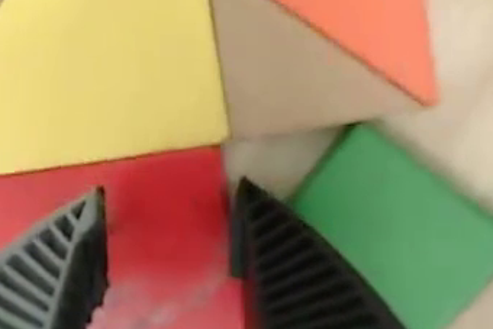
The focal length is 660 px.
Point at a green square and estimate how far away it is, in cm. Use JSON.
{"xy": [395, 228], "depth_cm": 11.4}
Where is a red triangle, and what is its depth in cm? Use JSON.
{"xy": [161, 315], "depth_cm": 12.2}
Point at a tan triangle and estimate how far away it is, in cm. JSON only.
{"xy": [279, 67], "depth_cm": 11.0}
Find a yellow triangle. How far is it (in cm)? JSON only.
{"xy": [89, 38], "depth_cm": 11.2}
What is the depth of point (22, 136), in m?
0.117
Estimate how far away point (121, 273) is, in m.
0.121
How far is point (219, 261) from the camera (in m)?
0.119
